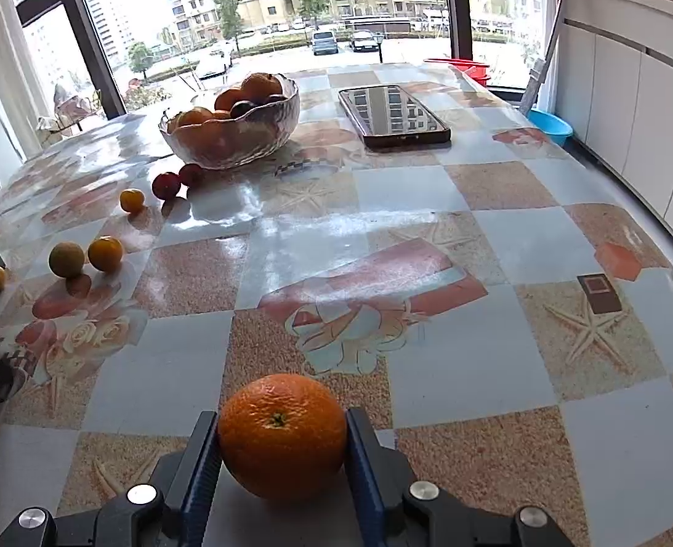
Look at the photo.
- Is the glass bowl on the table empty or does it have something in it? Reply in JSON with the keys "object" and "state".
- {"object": "glass bowl", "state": "has fruit in it"}
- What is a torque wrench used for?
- A torque wrench is used to tighten bolts or nuts to a set amount of torque.
- I need the actual distance from the phone at column 392, row 116 to the orange at column 282, row 437, not the on-screen one. Give it in inches. No need to be exact. Answer in a sentence.
- The real-world distance between the phone at column 392, row 116 and the orange at column 282, row 437 is approximately 12 inches.
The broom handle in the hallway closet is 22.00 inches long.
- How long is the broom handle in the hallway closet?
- The broom handle is 22.00 inches long.
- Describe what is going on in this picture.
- A gripper's two dark fingers are on either side of an orange on a table with a patterned, checkered covering. Further back are some small loose fruits, a glass bowl of fruit and a phone. Behind the table, large windows look out on parked cars and buildings.
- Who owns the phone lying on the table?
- Can't tell from the photo.
- What depth does the camera see the orange at column 282, row 437 at? Give it in inches. No need to be exact. Answer in a sentence.
- The distance from the camera to the orange at column 282, row 437 is 4 inches.
